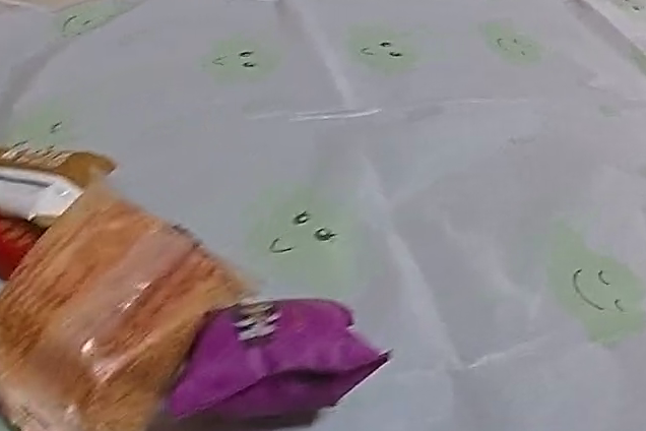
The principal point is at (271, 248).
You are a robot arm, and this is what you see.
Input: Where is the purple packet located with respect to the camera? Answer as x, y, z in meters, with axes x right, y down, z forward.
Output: (0.004, 0.022, 0.158)
